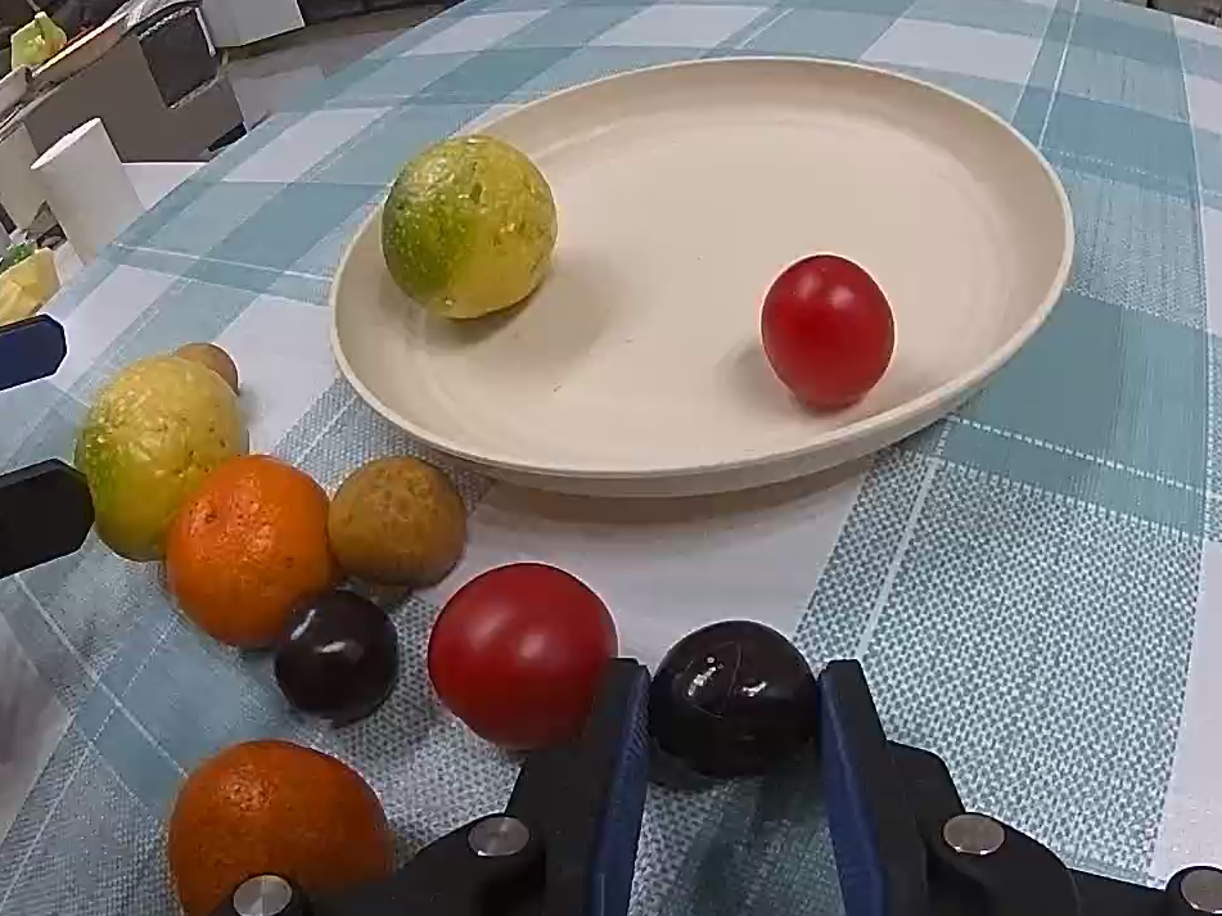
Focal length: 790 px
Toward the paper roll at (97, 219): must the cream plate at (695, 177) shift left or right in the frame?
left
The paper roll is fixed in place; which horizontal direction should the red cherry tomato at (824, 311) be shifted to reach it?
left
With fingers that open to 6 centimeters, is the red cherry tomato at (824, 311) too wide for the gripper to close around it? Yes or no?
No
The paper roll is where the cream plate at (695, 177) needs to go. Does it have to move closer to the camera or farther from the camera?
farther
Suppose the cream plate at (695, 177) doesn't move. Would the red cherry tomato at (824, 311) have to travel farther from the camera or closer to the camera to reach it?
farther
